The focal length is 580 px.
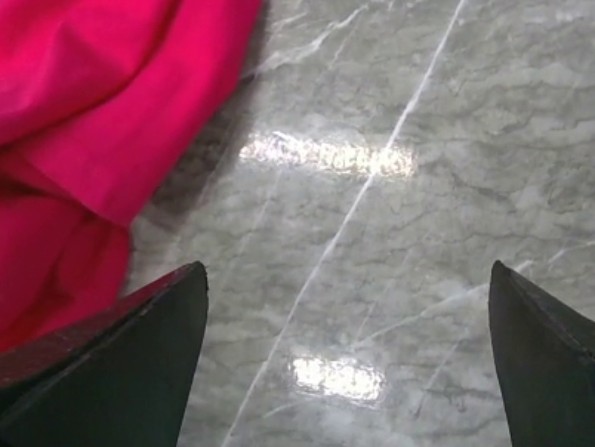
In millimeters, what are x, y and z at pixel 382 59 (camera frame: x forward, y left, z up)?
(277, -41, 79)

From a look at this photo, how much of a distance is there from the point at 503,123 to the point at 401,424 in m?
0.15

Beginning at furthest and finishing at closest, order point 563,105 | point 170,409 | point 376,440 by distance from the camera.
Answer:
point 376,440 → point 563,105 → point 170,409

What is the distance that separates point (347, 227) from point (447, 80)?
0.277 ft

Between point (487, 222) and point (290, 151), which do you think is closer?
point (487, 222)

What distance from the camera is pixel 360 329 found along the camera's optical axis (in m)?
0.28

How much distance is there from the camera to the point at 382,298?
27.5 cm

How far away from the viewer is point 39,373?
0.08 meters

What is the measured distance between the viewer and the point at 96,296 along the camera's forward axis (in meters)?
0.32

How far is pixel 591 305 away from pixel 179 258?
20.3cm

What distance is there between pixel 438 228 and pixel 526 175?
0.05 metres

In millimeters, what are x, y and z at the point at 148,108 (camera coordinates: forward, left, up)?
(285, 70, 55)

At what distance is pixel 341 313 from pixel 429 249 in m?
0.05

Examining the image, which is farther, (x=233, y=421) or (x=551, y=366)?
(x=233, y=421)

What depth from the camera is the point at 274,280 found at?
0.968 feet

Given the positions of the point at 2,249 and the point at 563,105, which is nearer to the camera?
the point at 563,105

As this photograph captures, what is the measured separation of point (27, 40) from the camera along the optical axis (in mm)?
312

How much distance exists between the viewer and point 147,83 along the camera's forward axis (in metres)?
0.29

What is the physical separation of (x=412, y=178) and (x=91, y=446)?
20.5 cm

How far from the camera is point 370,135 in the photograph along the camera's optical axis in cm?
27.8

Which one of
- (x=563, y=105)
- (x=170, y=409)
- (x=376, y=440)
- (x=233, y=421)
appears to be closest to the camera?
(x=170, y=409)

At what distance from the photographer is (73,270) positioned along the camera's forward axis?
0.31m

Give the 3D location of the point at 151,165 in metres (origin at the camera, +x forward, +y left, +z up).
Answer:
(0.287, 0.069, 0.028)
